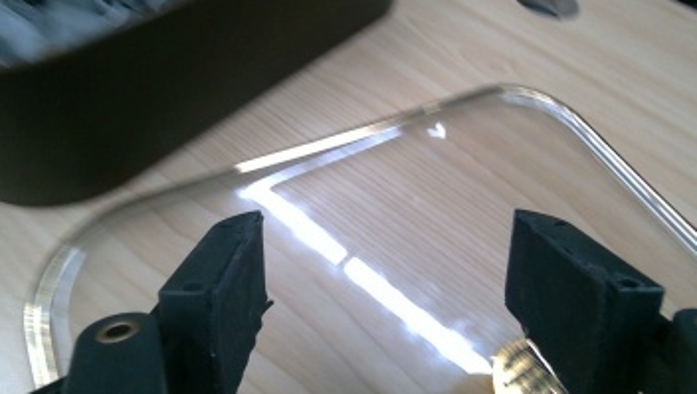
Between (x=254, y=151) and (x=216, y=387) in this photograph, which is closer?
(x=216, y=387)

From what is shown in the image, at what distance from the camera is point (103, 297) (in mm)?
144

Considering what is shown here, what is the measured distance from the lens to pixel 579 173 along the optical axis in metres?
0.211

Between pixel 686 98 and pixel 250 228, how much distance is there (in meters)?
0.290

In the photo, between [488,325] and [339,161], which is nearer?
[488,325]

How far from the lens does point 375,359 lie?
0.477 ft

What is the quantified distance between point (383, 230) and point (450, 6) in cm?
17.9

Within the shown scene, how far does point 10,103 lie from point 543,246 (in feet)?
0.478

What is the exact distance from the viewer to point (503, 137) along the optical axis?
0.217 meters

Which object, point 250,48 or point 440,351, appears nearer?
point 440,351

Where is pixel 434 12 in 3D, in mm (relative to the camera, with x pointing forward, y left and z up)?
(273, -54, 116)

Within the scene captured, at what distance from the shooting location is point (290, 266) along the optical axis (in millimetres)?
161

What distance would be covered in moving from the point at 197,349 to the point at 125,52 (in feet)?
0.357

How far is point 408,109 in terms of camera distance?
21.9cm

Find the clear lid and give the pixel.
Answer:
(406,218)

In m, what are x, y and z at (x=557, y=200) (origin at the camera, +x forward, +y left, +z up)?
(0.198, -0.097, -0.002)

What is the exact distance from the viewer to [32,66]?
0.118 m

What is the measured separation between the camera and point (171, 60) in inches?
5.99
